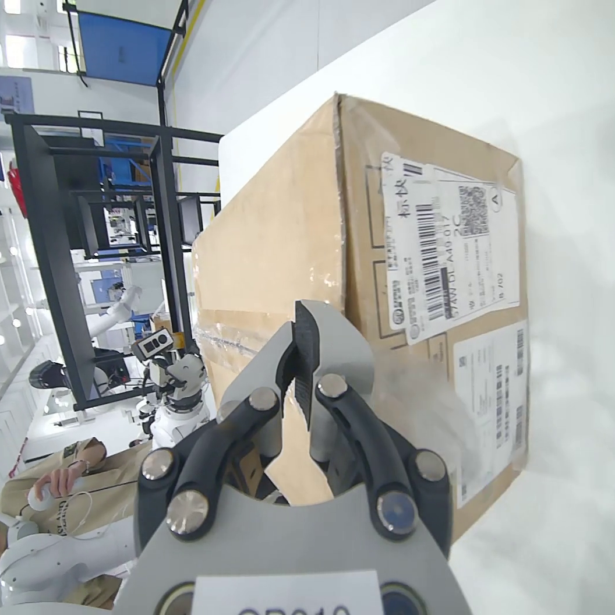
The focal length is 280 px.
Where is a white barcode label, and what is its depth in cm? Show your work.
Location: (450, 227)
Edges: (448, 170), (456, 324)
Apparent size = √((456 − 448)² + (324 − 170)²) = 154 px
Physical size ≈ 7.9 cm
Depth = focal length × physical size / apparent size = 280 × 7.9 / 154 = 14.4 cm
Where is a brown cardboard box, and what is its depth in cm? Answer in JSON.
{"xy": [303, 231], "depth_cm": 11.9}
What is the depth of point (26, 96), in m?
2.474
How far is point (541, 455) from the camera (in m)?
0.201
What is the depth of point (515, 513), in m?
0.223
